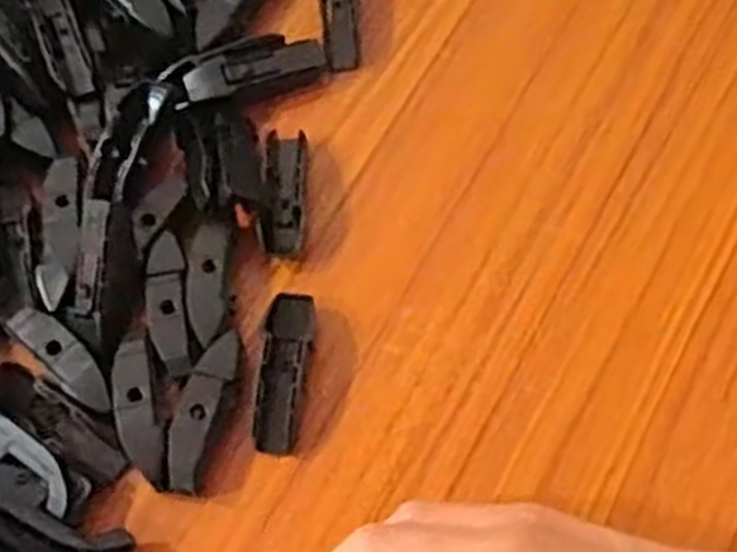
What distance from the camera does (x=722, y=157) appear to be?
37.0cm

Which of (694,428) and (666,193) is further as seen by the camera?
(666,193)

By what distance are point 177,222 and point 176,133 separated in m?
0.036

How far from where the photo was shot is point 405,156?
1.236 feet

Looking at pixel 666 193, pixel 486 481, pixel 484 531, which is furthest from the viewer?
pixel 666 193

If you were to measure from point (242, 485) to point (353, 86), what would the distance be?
15.8 cm

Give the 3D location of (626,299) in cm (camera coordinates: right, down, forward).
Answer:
(9.2, 0.8, 35.0)

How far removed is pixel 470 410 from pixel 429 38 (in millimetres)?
155

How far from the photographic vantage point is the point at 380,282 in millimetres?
354

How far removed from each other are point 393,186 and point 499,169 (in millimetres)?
41

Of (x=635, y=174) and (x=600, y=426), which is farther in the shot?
(x=635, y=174)

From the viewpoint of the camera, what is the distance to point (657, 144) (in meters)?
0.374

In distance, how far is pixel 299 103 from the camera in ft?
1.252

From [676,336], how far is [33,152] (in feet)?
0.776

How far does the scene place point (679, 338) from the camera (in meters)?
0.344

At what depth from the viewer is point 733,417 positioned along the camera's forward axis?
330mm

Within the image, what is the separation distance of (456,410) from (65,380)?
0.127m

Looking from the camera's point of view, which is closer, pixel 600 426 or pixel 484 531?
pixel 484 531

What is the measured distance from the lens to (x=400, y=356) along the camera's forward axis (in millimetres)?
343

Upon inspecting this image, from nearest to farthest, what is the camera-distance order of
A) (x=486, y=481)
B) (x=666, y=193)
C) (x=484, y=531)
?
1. (x=484, y=531)
2. (x=486, y=481)
3. (x=666, y=193)

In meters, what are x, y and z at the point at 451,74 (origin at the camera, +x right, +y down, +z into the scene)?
(0.033, -0.080, 0.392)

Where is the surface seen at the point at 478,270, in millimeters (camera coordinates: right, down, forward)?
(39, -2, 356)

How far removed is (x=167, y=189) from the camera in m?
0.355
